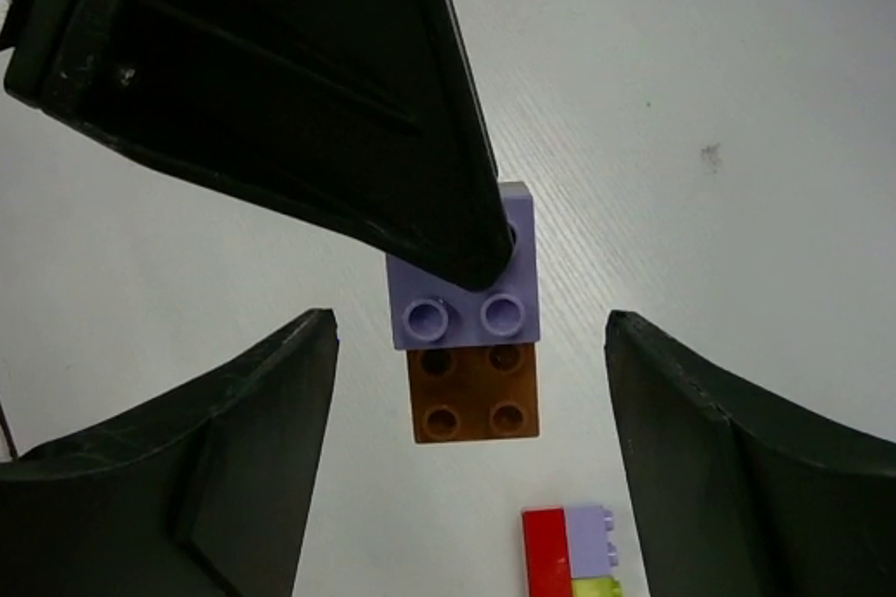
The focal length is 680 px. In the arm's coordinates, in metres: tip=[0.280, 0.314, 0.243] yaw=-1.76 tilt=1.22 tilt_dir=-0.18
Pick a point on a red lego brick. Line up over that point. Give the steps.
Red lego brick: at (545, 525)
Where the gripper would land: (468, 324)
Offset right in the image ≈ 0.032 m
Offset up in the image ≈ -0.050 m
Image right, in the arm's axes = (cos(yaw), sin(yaw)) = (cos(-1.76), sin(-1.76)) = (-0.188, -0.982)
Image up, in the arm's axes = (-sin(yaw), cos(yaw)) = (0.982, -0.188)
Move = offset right * image right + offset up * image up = 0.032 * (-0.188, -0.982) + (-0.050) * (0.982, -0.188) = (-0.055, -0.022) m
Target = tip + move = (0.280, 0.314) + (-0.055, -0.022) = (0.225, 0.292) m
Length of the move = sqrt((-0.055)^2 + (-0.022)^2) = 0.059 m
Lined up already (within 0.02 m)? 0.059 >= 0.02, so no
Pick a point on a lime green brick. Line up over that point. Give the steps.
Lime green brick: at (606, 594)
Where the gripper would land: (468, 324)
Offset right in the image ≈ 0.059 m
Offset up in the image ≈ -0.079 m
Image right, in the arm's axes = (cos(yaw), sin(yaw)) = (cos(-1.76), sin(-1.76)) = (-0.188, -0.982)
Image up, in the arm's axes = (-sin(yaw), cos(yaw)) = (0.982, -0.188)
Move = offset right * image right + offset up * image up = 0.059 * (-0.188, -0.982) + (-0.079) * (0.982, -0.188) = (-0.089, -0.043) m
Target = tip + move = (0.280, 0.314) + (-0.089, -0.043) = (0.191, 0.271) m
Length of the move = sqrt((-0.089)^2 + (-0.043)^2) = 0.099 m
Lined up already (within 0.02 m)? 0.099 >= 0.02, so no
